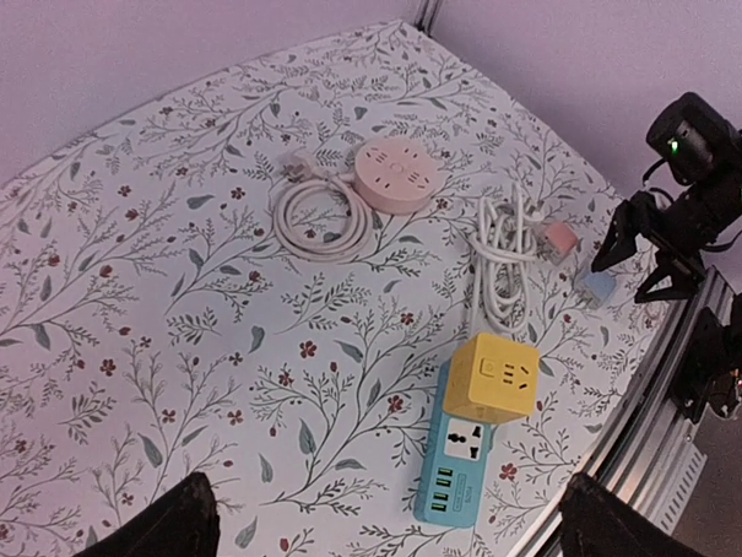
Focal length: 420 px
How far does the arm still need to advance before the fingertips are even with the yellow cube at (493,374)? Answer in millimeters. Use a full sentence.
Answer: The along-axis distance from the fingertips to the yellow cube at (493,374) works out to 195 millimeters.
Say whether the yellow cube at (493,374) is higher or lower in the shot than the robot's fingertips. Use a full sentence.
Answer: In the shot, the yellow cube at (493,374) appears higher than the robot's fingertips.
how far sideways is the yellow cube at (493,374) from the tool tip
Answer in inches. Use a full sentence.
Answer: To line the gripper up with the yellow cube at (493,374), it needs to move 3.2 inches to the right.
